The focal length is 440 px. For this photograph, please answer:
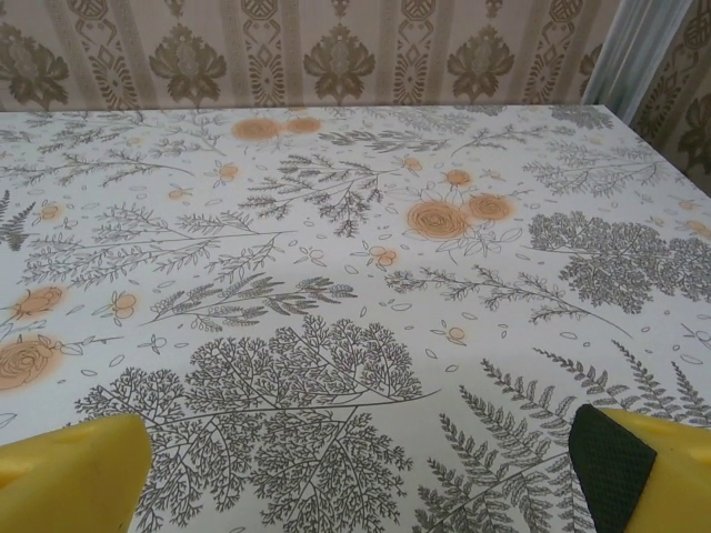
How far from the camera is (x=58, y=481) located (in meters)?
0.066

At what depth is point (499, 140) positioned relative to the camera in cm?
37.3

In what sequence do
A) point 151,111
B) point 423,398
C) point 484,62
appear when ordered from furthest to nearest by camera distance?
1. point 484,62
2. point 151,111
3. point 423,398

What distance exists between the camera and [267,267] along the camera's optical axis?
0.254 meters

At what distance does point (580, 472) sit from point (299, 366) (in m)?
0.138

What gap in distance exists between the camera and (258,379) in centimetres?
20.1

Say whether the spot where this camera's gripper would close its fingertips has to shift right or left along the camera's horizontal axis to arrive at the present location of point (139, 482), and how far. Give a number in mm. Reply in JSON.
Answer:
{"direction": "left", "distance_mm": 47}

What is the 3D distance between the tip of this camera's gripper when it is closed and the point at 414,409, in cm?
10.7

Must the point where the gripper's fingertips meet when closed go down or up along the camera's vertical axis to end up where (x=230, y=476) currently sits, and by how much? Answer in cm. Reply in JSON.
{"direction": "down", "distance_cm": 4.8}

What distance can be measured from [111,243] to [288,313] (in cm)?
12.4

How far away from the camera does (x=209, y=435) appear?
0.181 metres

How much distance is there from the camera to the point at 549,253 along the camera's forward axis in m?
0.271

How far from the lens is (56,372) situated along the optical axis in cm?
19.9

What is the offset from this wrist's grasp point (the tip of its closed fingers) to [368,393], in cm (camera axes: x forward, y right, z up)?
(10.5, 0.3, -2.3)

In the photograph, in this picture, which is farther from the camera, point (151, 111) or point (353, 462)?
point (151, 111)

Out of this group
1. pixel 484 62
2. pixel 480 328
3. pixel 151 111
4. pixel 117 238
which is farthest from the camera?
pixel 484 62

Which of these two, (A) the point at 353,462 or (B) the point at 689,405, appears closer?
(A) the point at 353,462

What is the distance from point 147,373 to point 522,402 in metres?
0.174

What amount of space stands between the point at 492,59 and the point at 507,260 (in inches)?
10.42

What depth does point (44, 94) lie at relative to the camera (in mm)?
402

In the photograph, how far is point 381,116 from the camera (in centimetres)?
39.7

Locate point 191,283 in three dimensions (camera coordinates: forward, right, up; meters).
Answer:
(0.242, -0.093, -0.010)

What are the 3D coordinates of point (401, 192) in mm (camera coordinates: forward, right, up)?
(312, 31, 53)

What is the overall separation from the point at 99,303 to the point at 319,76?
0.297 metres

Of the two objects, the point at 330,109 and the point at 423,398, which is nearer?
the point at 423,398

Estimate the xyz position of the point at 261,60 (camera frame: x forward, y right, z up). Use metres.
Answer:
(0.404, -0.091, 0.193)

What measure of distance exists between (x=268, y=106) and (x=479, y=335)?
1.064 feet
